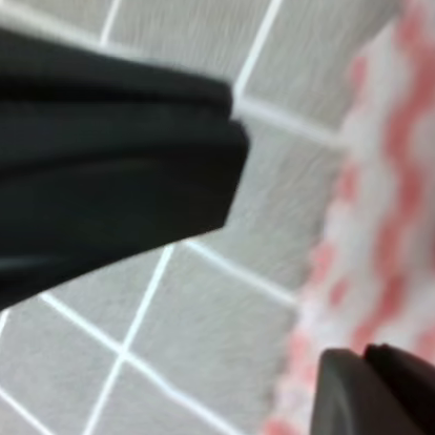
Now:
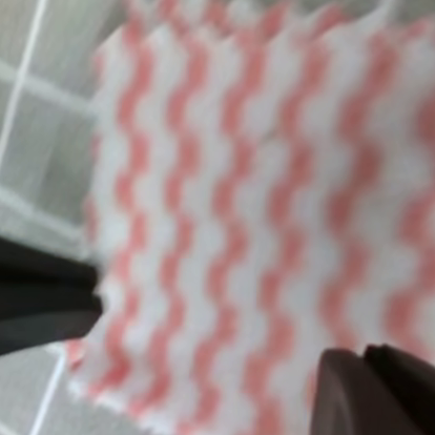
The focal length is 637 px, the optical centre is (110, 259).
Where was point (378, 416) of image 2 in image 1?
on the gripper
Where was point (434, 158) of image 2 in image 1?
out of view
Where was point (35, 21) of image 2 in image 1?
[247, 43]
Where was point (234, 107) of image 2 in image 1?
out of view
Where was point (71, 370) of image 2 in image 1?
out of view
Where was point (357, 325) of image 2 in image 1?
out of view
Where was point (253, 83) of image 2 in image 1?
out of view
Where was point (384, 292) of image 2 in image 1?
out of view
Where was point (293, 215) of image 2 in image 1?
out of view
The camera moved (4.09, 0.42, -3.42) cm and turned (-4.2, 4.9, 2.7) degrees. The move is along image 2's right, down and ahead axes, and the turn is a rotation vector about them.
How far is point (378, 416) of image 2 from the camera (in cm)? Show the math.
Same point in image 1: it moves with the camera, so can't triangulate
Estimated depth ~ 8.3 cm
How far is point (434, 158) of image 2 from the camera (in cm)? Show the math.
Same point in image 1: out of view, so can't triangulate
Estimated depth ~ 14.7 cm
